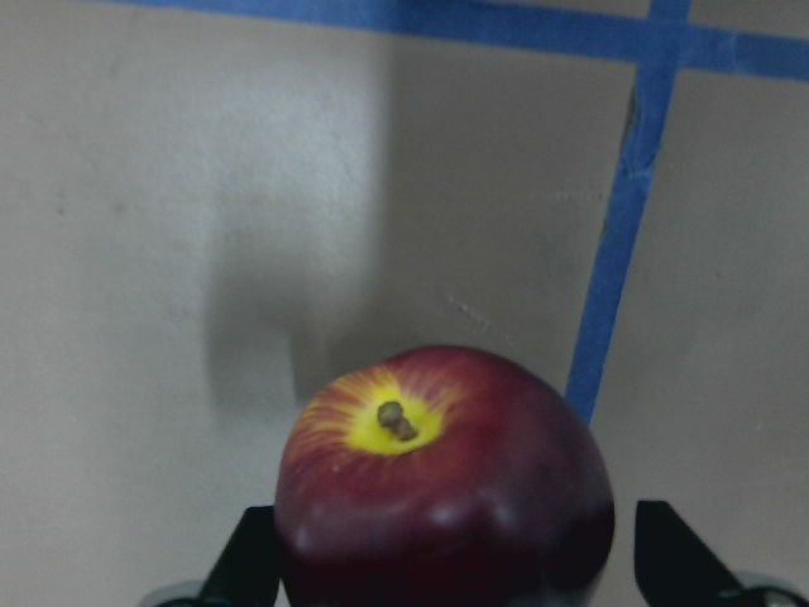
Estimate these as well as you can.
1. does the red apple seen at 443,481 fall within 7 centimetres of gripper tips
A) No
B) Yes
B
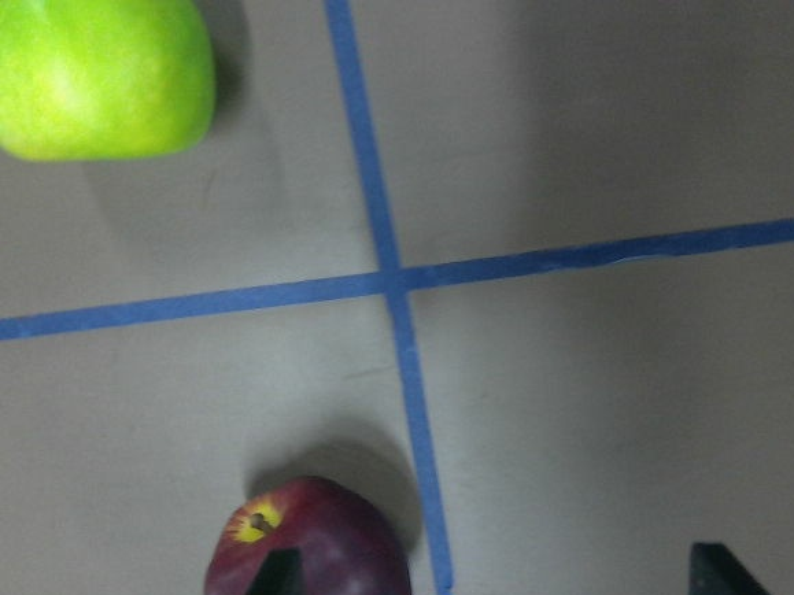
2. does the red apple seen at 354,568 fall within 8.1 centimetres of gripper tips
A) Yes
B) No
B
